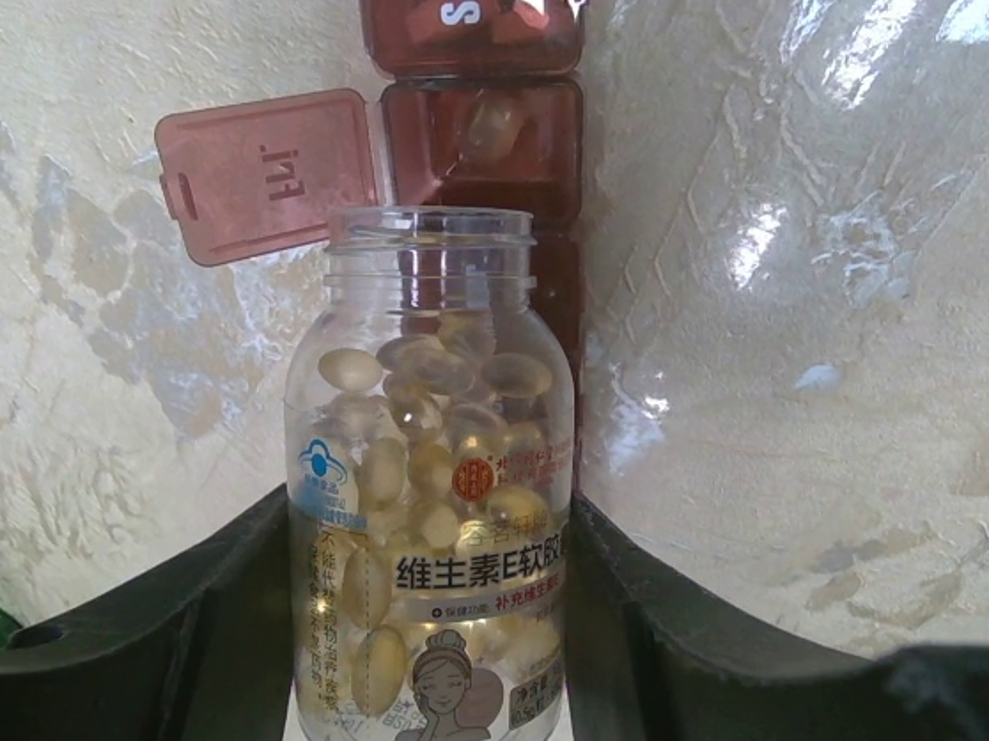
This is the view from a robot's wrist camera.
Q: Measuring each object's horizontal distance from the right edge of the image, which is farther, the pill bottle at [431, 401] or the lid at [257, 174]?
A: The lid.
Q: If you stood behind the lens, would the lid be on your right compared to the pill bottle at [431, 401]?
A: No.
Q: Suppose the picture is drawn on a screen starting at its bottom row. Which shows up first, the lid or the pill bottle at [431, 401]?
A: The pill bottle.
